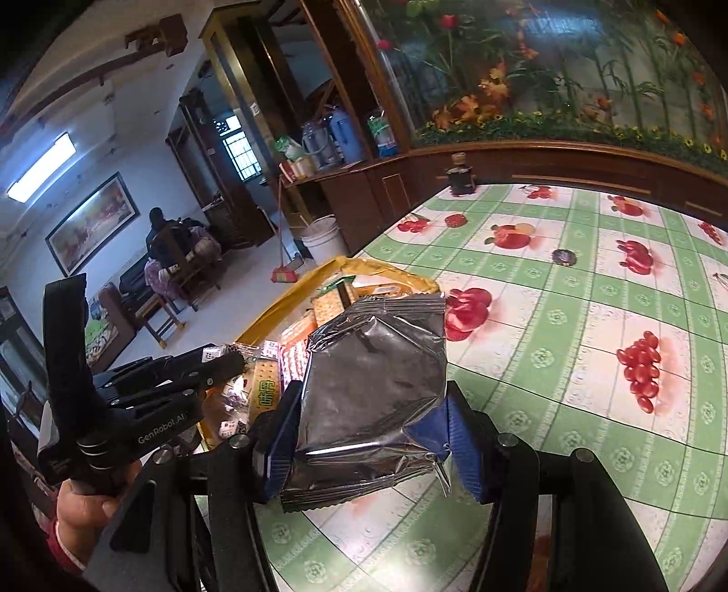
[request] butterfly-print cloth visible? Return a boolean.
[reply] false
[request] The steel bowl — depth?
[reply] not visible
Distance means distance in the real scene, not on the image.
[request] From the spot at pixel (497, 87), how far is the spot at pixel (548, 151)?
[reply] 35.2 centimetres
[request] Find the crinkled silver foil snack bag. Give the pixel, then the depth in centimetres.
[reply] (373, 387), 10.6 centimetres
